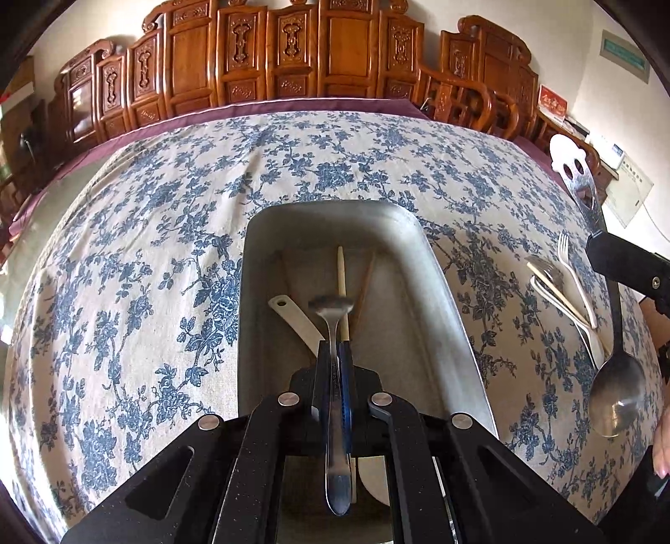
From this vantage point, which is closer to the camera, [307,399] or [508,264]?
[307,399]

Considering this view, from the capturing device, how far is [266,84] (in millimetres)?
827

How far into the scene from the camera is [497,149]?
1.516 ft

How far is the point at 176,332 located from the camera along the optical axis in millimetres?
171

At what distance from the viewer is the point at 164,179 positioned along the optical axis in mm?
293

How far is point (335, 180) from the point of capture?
295 millimetres

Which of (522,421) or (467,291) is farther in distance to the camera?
(467,291)

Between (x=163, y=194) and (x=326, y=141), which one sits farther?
(x=326, y=141)

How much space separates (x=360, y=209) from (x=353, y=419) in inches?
6.04

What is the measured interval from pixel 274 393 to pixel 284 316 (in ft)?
0.170

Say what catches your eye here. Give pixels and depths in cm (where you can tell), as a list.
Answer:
- slotted ladle (620,377)
- chopsticks (341,272): 20.6 cm
- steel tray (440,293): 15.2 cm
- metal spoon (334,310): 14.6 cm

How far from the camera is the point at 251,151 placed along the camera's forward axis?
33.2 centimetres

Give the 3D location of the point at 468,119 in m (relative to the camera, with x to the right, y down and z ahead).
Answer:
(0.445, -0.551, 0.638)

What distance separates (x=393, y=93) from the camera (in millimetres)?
917

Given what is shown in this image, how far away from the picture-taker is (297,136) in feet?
1.219

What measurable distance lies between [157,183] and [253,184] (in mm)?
161

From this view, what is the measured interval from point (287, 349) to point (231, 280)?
0.255 feet

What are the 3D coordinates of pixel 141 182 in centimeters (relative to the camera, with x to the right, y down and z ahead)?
(-29.9, -15.9, 29.2)
